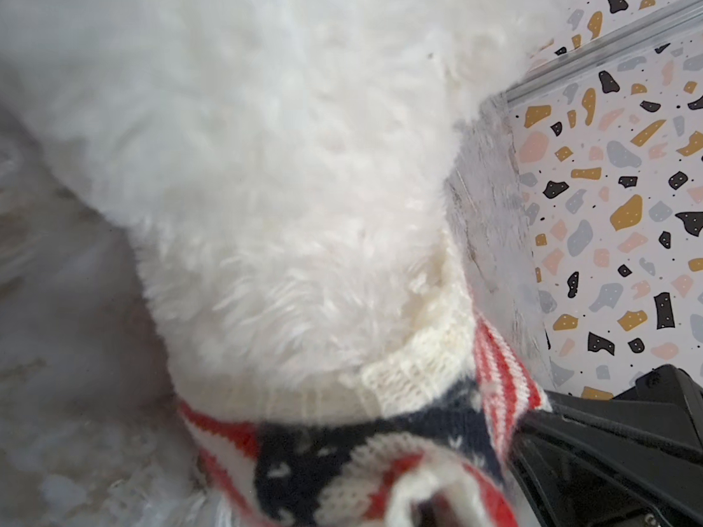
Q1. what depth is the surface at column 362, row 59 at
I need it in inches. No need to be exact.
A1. roughly 3 inches

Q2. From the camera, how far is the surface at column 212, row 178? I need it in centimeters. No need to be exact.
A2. roughly 7 centimeters

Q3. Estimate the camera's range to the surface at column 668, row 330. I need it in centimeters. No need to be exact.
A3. roughly 61 centimeters

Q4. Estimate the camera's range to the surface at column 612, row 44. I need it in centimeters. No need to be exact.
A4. roughly 71 centimeters

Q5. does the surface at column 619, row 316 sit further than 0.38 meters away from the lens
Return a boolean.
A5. true

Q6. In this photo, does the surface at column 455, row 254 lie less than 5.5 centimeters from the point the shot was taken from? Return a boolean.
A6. false

